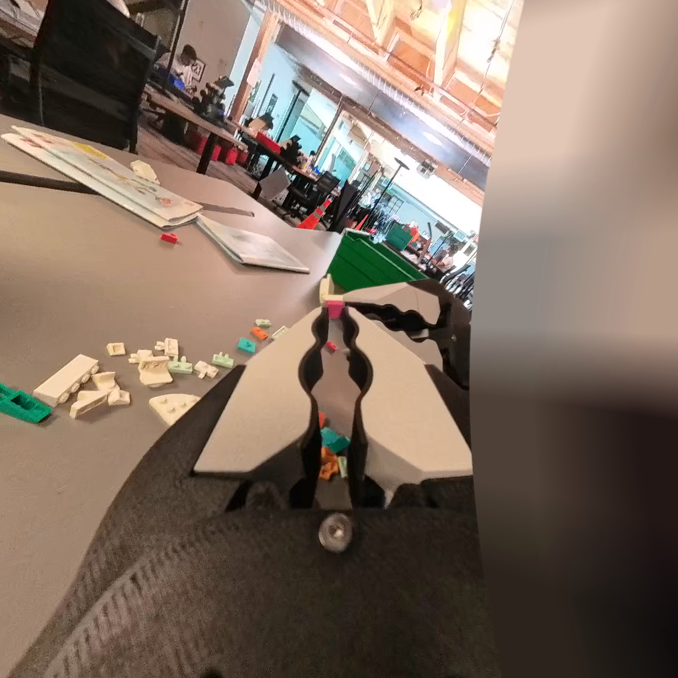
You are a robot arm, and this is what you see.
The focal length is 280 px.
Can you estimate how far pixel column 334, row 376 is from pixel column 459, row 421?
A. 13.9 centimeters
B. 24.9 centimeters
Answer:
B.
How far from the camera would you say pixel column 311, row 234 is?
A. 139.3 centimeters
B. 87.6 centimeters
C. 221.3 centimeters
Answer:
B.
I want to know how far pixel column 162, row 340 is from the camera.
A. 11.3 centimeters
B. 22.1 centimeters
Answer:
B.
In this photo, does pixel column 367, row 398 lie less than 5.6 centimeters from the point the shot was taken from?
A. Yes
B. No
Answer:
B.
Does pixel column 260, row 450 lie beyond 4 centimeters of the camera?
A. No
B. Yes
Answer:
B.
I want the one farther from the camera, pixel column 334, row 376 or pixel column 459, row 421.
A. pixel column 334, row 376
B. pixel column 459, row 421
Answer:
A.
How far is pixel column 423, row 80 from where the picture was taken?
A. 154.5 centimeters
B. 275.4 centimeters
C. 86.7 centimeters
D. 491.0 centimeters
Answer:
D.
